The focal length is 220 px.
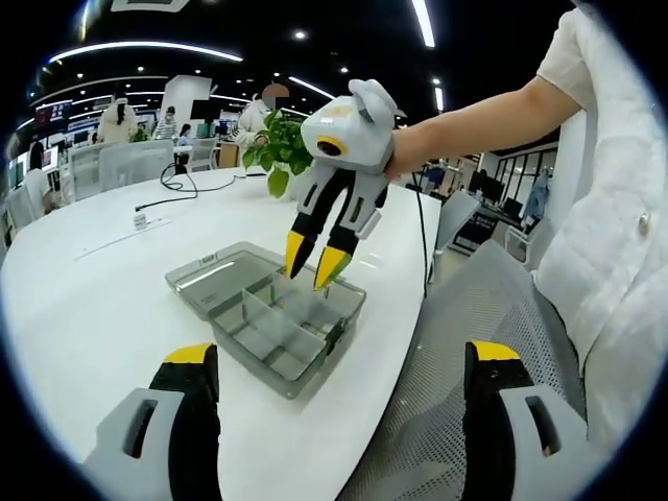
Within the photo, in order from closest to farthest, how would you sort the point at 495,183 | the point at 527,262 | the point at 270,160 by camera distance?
the point at 270,160, the point at 527,262, the point at 495,183

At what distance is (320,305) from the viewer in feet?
1.012

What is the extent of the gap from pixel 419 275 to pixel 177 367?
0.460m

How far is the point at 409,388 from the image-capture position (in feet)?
0.687

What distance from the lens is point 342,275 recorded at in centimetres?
39.7

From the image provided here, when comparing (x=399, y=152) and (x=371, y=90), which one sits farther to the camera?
(x=399, y=152)

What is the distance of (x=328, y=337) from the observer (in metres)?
0.206

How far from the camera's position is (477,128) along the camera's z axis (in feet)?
0.657

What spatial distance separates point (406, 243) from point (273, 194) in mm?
443

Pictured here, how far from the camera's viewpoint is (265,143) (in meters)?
0.659

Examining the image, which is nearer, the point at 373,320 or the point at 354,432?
the point at 354,432

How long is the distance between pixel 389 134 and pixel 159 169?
3.918ft

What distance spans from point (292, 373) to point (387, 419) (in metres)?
0.115

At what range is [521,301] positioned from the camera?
0.586 feet

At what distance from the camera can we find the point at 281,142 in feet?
2.095

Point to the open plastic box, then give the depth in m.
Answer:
(268, 374), 0.160 m

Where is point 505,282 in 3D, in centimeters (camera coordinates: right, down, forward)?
(21.2, 4.2, 22.0)

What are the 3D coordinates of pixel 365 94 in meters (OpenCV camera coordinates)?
(0.022, -0.128, 0.148)
